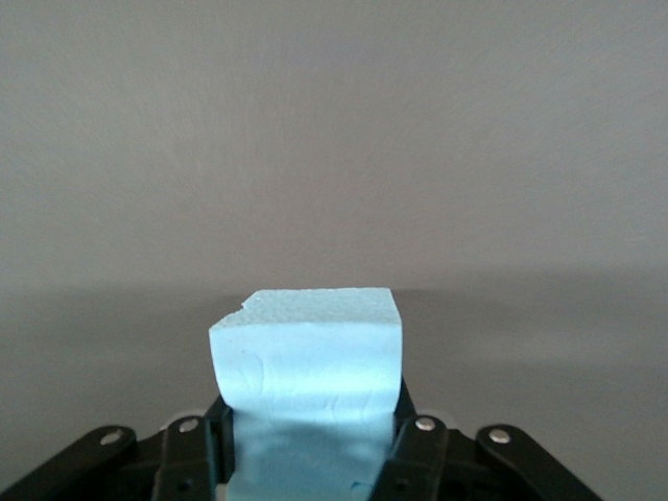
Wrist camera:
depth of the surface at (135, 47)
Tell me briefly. Around 20.5 cm.
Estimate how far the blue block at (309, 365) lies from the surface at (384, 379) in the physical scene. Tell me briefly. Roughly 2.5 cm.
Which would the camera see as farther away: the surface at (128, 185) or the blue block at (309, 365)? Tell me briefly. The surface at (128, 185) is further.
